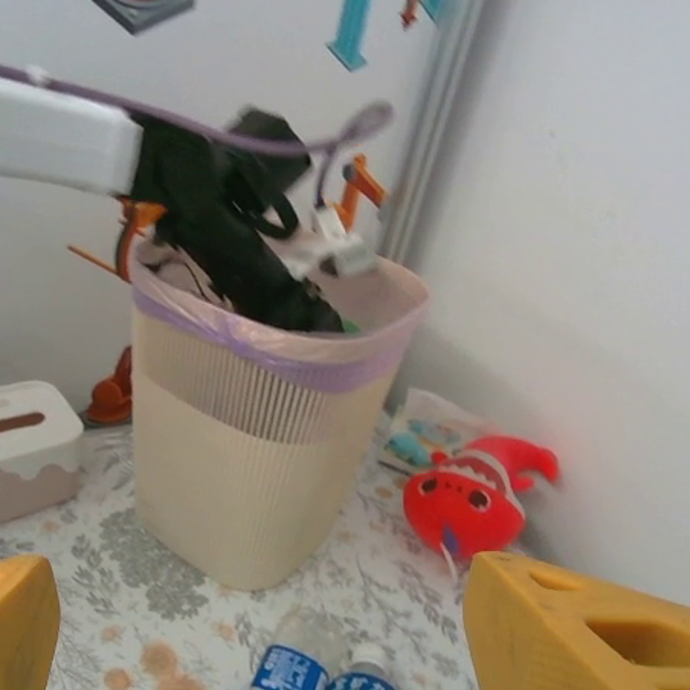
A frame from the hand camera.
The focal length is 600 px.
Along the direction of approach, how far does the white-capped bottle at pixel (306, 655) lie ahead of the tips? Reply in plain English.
The forward offset of the white-capped bottle at pixel (306, 655) from the gripper's fingertips along the approach axis is 26.4 cm.
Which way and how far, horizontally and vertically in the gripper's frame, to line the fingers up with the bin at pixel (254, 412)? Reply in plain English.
The in-plane displacement from the gripper axis to the bin at pixel (254, 412) amounts to 0.4 cm to the left and 17.5 cm down.
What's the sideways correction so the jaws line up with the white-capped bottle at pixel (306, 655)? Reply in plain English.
The lateral move that lines the hand up with the white-capped bottle at pixel (306, 655) is 3.8 cm to the right.
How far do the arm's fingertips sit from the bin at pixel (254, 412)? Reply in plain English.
Measured from the fingertips, the bin at pixel (254, 412) is 38.7 cm away.
